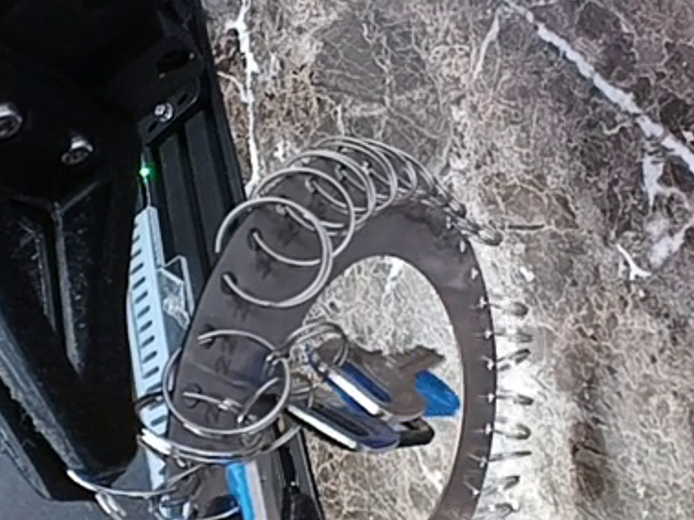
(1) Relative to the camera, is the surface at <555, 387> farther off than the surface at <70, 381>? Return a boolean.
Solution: true
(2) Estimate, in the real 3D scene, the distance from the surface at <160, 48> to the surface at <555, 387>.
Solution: As the crow flies, the surface at <160, 48> to the surface at <555, 387> is 198 mm.
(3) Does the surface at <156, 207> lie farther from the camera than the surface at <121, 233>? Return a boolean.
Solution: true
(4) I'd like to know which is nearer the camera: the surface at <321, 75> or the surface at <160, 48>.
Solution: Between the surface at <160, 48> and the surface at <321, 75>, the nearer to the camera turns out to be the surface at <160, 48>.
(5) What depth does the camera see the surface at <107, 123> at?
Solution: The photo places the surface at <107, 123> at a depth of 125 mm.
